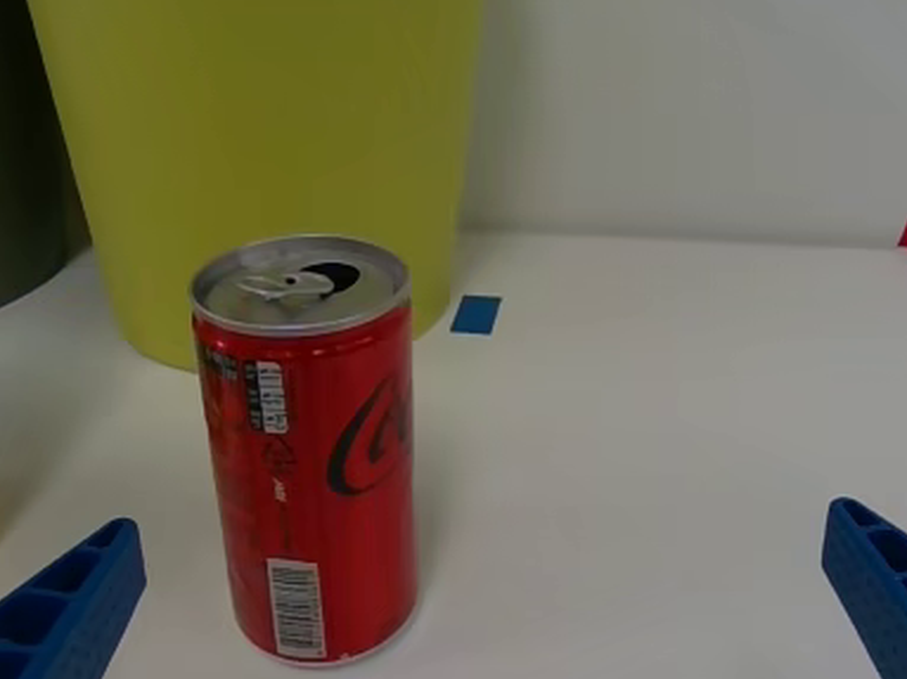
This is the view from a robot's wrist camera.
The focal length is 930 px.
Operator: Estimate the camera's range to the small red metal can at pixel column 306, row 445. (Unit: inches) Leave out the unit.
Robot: 8.3
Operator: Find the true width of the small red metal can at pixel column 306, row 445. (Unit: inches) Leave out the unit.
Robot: 1.9
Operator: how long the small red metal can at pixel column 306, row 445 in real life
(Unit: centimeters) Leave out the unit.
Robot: 11.0
